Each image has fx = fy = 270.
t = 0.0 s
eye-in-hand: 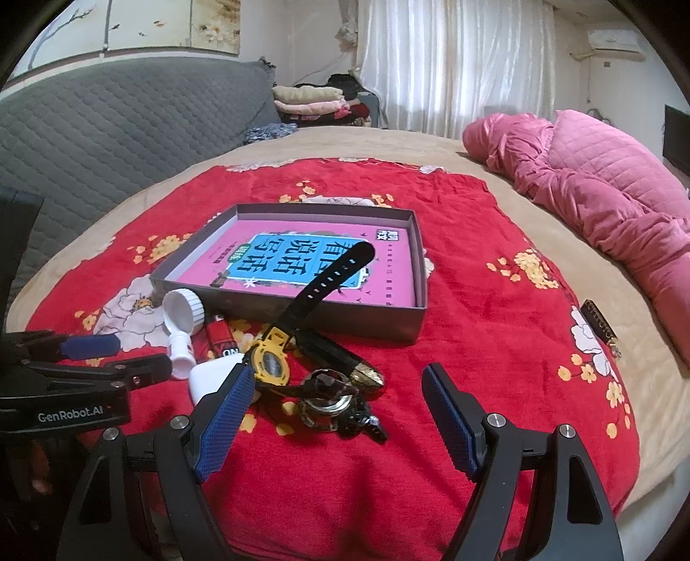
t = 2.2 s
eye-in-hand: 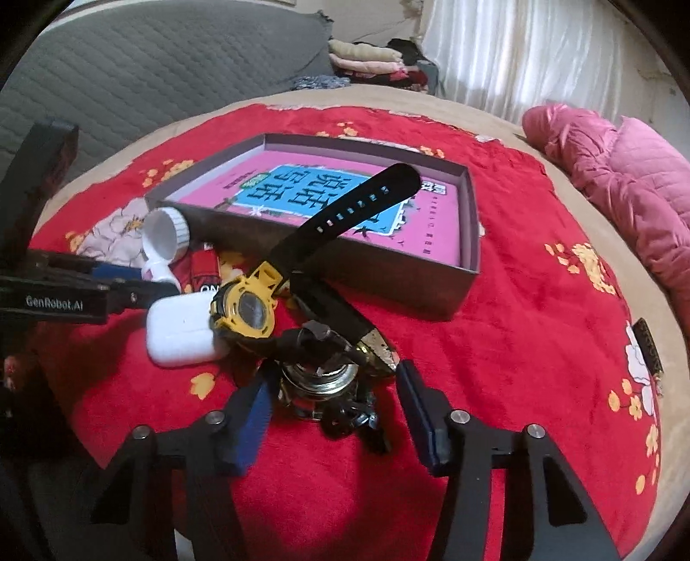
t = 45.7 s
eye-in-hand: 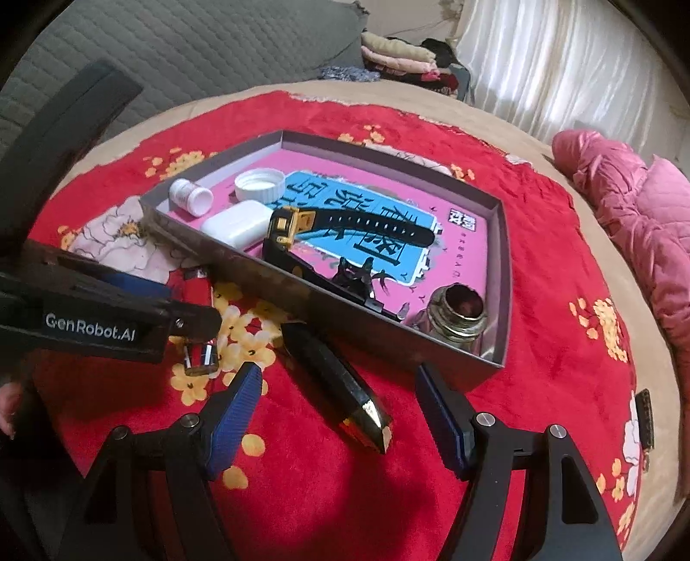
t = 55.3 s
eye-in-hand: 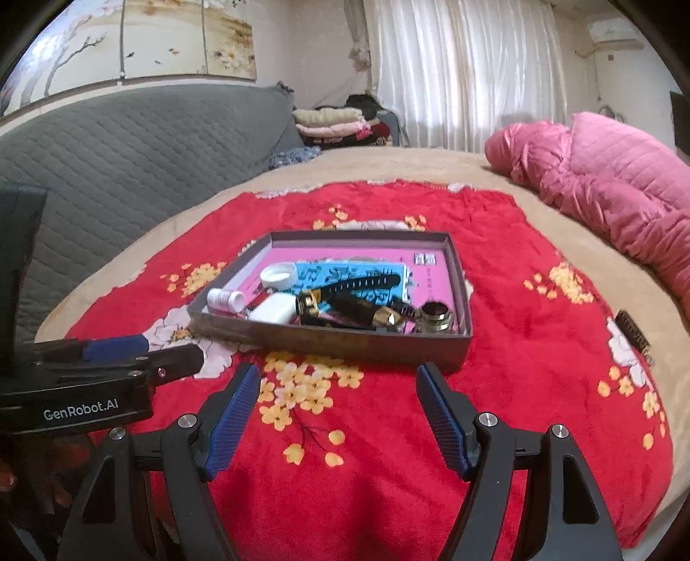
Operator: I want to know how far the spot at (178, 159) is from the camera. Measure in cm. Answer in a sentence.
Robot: Measured from the camera, the spot at (178, 159) is 77.8 centimetres away.
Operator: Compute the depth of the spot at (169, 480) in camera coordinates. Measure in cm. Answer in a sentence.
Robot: The range from the camera to the spot at (169, 480) is 4.7 centimetres.
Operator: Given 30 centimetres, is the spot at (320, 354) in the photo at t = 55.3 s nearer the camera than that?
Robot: yes
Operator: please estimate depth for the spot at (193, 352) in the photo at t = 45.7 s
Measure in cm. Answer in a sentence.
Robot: The camera sees the spot at (193, 352) in the photo at t = 45.7 s at a depth of 14.2 centimetres.
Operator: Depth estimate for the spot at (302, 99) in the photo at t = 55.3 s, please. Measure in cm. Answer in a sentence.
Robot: Seen from the camera, the spot at (302, 99) in the photo at t = 55.3 s lies at a depth of 214.6 centimetres.
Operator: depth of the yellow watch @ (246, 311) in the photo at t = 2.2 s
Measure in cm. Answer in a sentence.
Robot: From the lens, the yellow watch @ (246, 311) in the photo at t = 2.2 s is about 14.1 centimetres away.
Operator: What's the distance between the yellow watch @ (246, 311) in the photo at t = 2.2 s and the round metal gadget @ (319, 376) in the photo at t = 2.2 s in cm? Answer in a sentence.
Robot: Going straight from the yellow watch @ (246, 311) in the photo at t = 2.2 s to the round metal gadget @ (319, 376) in the photo at t = 2.2 s covers 5.9 centimetres.
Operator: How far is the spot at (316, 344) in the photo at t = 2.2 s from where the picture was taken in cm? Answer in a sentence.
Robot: The distance from the camera to the spot at (316, 344) in the photo at t = 2.2 s is 10.3 centimetres.
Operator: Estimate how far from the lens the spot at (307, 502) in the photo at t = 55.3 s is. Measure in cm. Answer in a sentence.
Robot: Along the camera's viewing axis, the spot at (307, 502) in the photo at t = 55.3 s is 13.8 centimetres out.
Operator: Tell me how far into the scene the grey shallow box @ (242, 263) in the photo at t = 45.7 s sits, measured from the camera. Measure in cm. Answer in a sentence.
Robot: As far as I can tell, the grey shallow box @ (242, 263) in the photo at t = 45.7 s is 15.3 centimetres from the camera.
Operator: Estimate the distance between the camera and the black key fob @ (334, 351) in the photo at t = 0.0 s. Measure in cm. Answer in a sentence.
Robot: From the lens, the black key fob @ (334, 351) in the photo at t = 0.0 s is about 20.9 centimetres away.
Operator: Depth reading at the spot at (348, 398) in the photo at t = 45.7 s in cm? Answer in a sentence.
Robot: The scene depth at the spot at (348, 398) in the photo at t = 45.7 s is 12.3 centimetres.
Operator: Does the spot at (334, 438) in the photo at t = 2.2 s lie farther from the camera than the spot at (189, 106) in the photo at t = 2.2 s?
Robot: no
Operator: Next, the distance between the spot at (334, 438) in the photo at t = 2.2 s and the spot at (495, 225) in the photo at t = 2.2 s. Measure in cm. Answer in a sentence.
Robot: The vector from the spot at (334, 438) in the photo at t = 2.2 s to the spot at (495, 225) in the photo at t = 2.2 s has a length of 25.4 centimetres.
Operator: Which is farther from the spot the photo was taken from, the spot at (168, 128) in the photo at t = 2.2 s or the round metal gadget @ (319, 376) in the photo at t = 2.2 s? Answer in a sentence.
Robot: Measured from the camera, the farther of the spot at (168, 128) in the photo at t = 2.2 s and the round metal gadget @ (319, 376) in the photo at t = 2.2 s is the spot at (168, 128) in the photo at t = 2.2 s.
